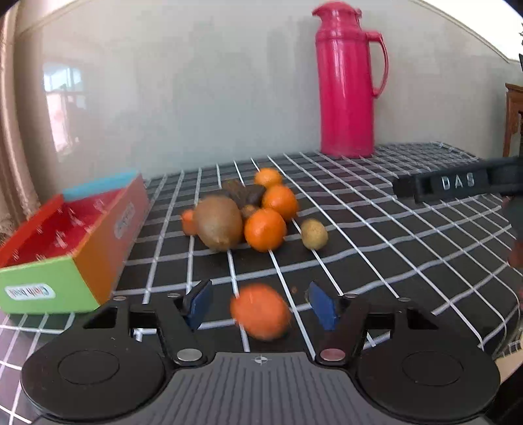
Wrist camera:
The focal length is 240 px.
How wide is the small yellowish fruit at pixel 314,234 from the gripper's point of view in cm? Format: JSON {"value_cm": 2.6}
Which of the two, the brown kiwi at pixel 220,223 or the colourful open box at pixel 75,229, is further from the camera? Format: JSON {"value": "colourful open box"}
Can you estimate how far the dark lumpy fruit at pixel 247,193 is from the colourful open box at pixel 75,229 in cm? Format: JSON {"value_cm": 29.4}
Distance of the dark lumpy fruit at pixel 247,193 from the lens in cm? Format: JSON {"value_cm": 30.0}
